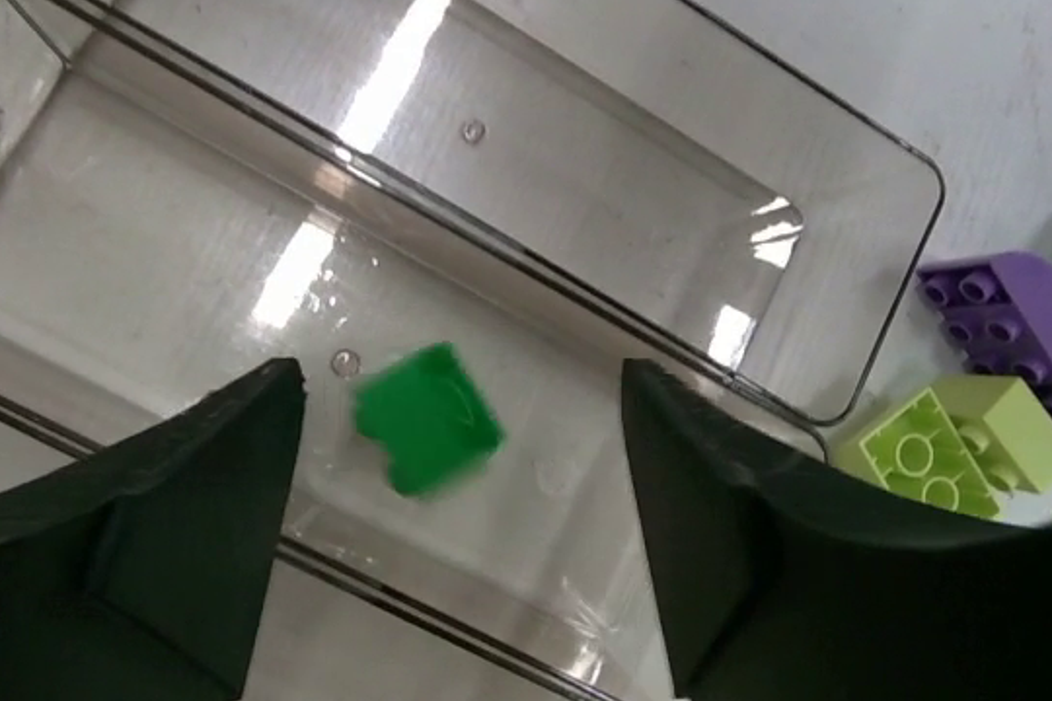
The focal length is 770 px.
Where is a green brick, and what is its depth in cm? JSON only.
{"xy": [1002, 421], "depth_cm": 23.0}
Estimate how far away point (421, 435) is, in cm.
20.0
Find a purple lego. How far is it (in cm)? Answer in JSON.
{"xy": [1012, 318], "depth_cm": 23.8}
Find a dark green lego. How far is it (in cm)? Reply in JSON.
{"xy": [423, 407], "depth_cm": 20.1}
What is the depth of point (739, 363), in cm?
24.8
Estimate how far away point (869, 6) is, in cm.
26.7
